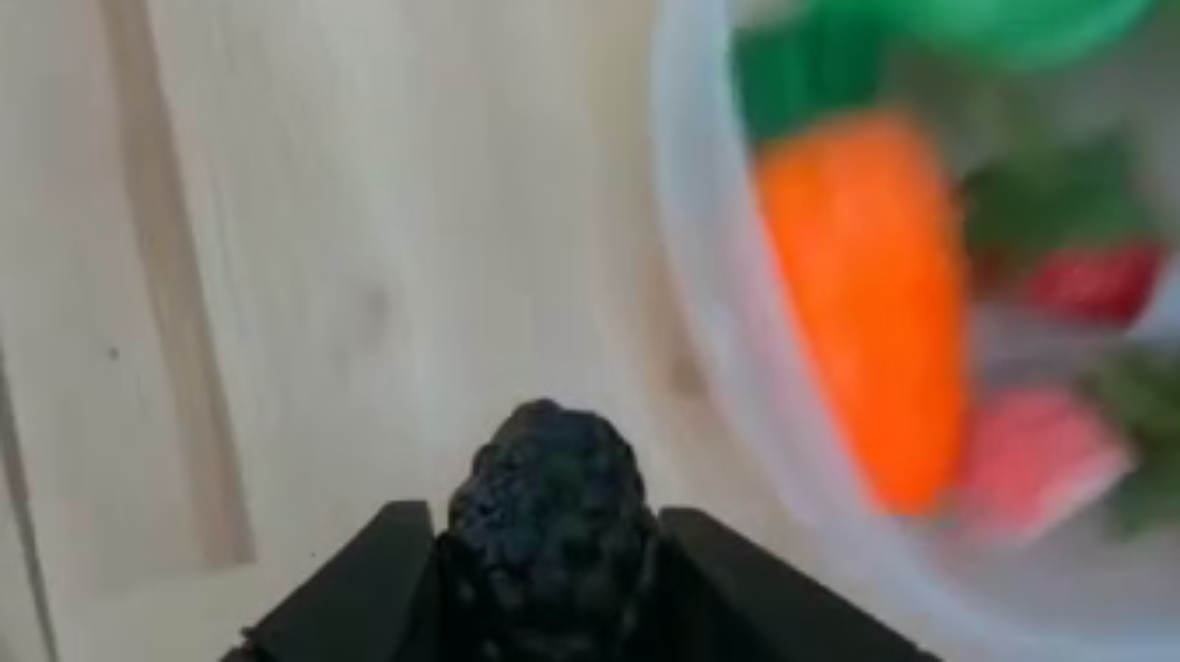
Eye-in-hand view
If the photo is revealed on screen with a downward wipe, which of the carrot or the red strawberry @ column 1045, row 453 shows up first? the carrot
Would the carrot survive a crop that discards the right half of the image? no
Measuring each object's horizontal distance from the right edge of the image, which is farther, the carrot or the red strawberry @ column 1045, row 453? the carrot
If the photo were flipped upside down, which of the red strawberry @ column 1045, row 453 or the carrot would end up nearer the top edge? the red strawberry
